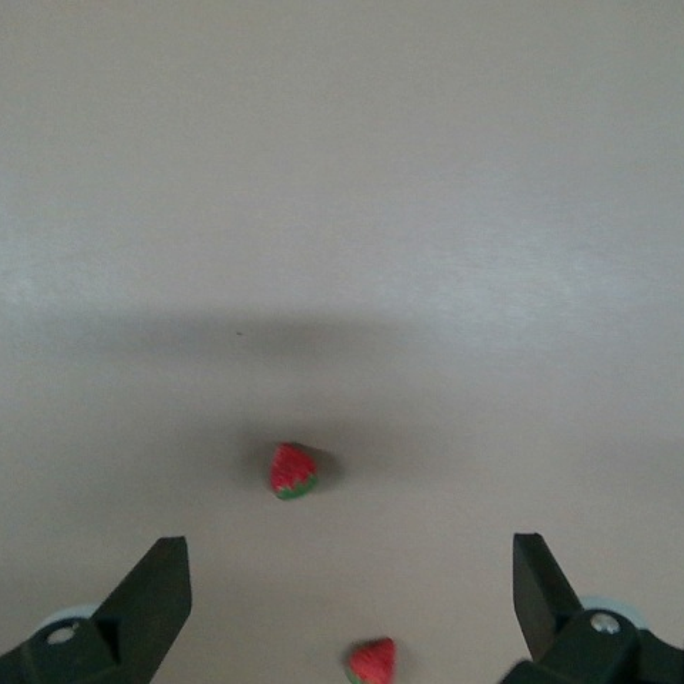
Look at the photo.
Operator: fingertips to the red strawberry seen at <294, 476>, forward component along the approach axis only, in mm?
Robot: 205 mm.
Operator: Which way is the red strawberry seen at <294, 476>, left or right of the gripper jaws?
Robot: Left.
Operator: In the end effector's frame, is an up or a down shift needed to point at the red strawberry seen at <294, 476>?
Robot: Down.
